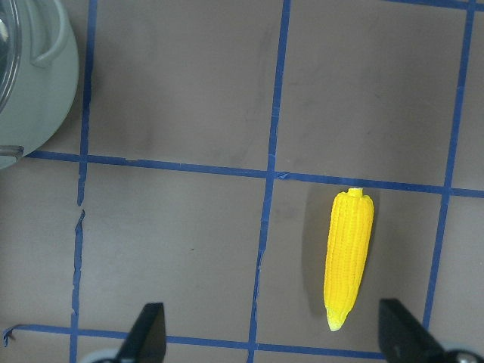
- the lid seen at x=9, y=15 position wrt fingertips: left by 22.2 centimetres, up by 19.0 centimetres, forward by 16.9 centimetres
